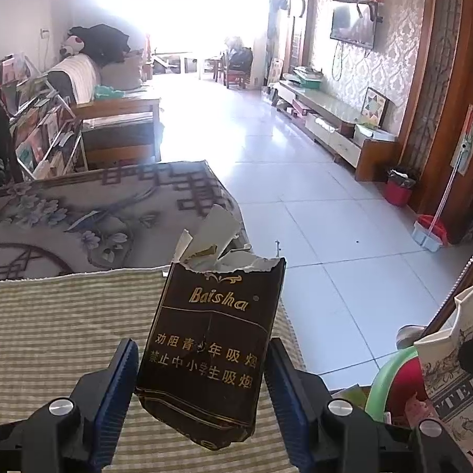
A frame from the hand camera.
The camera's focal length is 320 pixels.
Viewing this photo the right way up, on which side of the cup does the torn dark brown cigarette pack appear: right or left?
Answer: left
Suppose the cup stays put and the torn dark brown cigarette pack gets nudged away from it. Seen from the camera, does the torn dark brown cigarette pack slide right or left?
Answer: left
